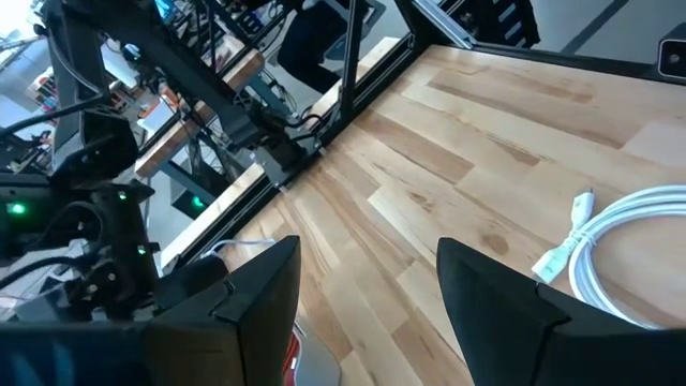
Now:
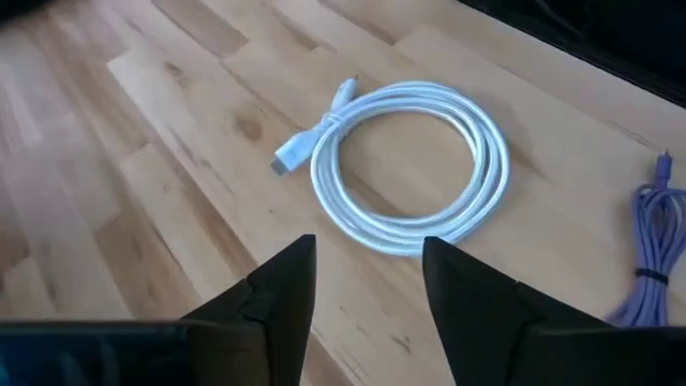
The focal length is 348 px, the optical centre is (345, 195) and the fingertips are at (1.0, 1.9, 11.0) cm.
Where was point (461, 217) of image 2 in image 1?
out of view
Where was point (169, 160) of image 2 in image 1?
[435, 273]
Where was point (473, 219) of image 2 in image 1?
out of view
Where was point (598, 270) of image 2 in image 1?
out of view
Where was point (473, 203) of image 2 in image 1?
out of view
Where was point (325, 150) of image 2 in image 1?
[579, 263]
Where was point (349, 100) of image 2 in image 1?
[591, 214]
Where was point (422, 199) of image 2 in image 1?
out of view
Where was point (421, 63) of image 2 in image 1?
[661, 162]
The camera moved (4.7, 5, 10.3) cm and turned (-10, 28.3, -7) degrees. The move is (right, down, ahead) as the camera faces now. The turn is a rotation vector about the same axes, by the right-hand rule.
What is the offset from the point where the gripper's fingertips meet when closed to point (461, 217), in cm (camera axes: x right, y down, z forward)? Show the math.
In image 1: out of view, so can't triangulate
Depth by eye ~ 23.4 cm
Right of the camera = (x - centre x) * depth / focal length = (461 - 345) * 23.4 / 348 = 7.8 cm
Down from the camera = (y - centre y) * depth / focal length = (217 - 195) * 23.4 / 348 = 1.5 cm
From the fingertips = (right, down, depth) - fingertips = (7.8, 1.5, 23.4) - (1.0, 1.9, 11.0) = (6.8, -0.4, 12.4) cm
Would the fingertips close on that exact spot? no
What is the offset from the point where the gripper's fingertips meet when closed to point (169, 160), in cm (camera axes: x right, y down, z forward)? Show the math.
In image 1: (435, 273)
Lens distortion: small
Corrected for the turn = (435, 273) rotated by (10, -28.3, 7) degrees = (253, 210)
Parallax in x = 253 - 169 = 84 px
Pixels from centre = 253 - 345 = -92 px
Depth = (focal length * move right - pixels from centre * move ahead) / parallax = (348 * 4.7 - (-92) * 10.3) / 84 = (1635.6 - (-947.6)) / 84 = 2583.2 / 84 = 30.8 cm
Right of the camera = (x - centre x) * depth / focal length = (169 - 345) * 30.8 / 348 = -15.6 cm
Down from the camera = (y - centre y) * depth / focal length = (160 - 195) * 30.8 / 348 = -3.1 cm
From the fingertips = (right, down, depth) - fingertips = (-15.6, -3.1, 30.8) - (1.0, 1.9, 11.0) = (-16.6, -5.0, 19.8) cm
Would the fingertips close on that exact spot? no
